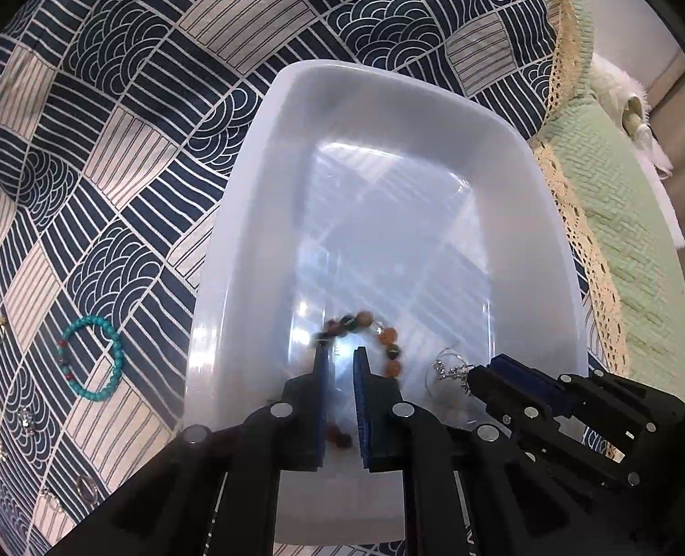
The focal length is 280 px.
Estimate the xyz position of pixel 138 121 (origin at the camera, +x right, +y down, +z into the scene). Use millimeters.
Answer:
(-159, -126, 152)

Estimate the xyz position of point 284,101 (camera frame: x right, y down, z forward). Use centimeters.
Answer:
(-3.3, -10.5, 14.0)

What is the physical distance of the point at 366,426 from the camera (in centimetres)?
7.3

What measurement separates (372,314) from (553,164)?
26.6 centimetres

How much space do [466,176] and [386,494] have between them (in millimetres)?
265

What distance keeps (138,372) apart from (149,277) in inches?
2.45

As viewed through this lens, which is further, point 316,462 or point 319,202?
point 319,202

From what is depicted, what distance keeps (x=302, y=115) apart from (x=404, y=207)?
104mm

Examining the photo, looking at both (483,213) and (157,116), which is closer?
(157,116)

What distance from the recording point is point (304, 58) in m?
0.163

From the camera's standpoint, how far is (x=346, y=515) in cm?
12.4

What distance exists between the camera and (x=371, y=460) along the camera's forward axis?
0.062 m

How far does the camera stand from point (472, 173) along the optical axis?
22.9 centimetres

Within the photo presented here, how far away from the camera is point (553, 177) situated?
0.224m

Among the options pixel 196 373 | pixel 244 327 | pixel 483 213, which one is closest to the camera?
pixel 196 373

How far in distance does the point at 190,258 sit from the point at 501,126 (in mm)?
267

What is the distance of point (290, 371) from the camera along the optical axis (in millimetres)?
151

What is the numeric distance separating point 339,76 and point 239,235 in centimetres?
15.7

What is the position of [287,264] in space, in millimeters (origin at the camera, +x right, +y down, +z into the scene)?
(-33, -8, 168)

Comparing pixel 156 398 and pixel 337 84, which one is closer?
pixel 156 398

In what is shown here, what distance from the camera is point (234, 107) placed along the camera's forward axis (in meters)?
0.177

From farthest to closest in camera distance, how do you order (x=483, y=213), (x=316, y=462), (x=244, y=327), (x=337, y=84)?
(x=483, y=213), (x=337, y=84), (x=244, y=327), (x=316, y=462)

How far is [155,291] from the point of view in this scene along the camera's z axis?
5.91 inches
